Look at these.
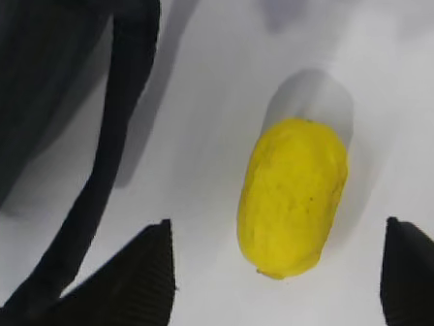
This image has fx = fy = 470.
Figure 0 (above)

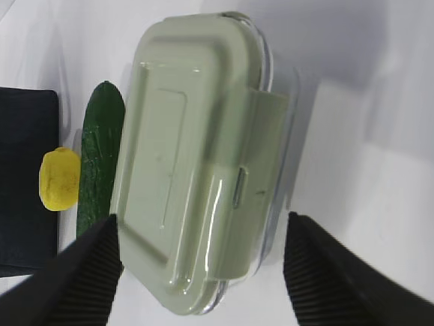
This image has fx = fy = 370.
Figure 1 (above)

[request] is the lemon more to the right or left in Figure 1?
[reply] left
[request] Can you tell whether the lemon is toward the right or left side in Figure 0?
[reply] right
